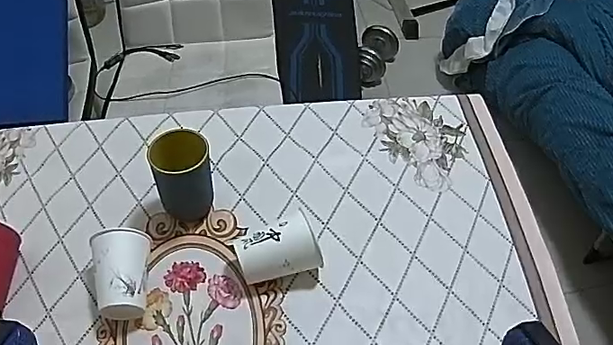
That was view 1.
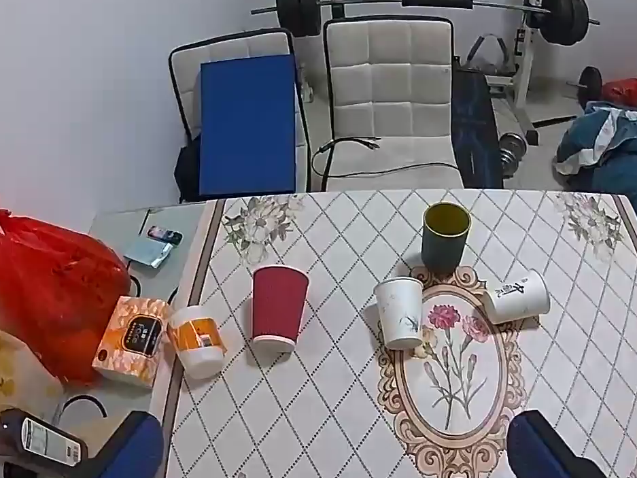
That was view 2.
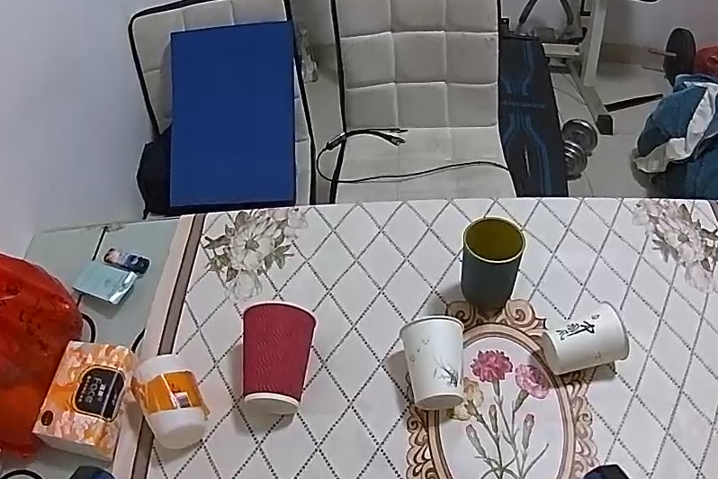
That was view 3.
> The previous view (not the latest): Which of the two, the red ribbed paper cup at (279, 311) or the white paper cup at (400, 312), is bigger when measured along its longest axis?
red ribbed paper cup
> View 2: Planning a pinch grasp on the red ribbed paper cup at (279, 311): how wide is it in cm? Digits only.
7.6
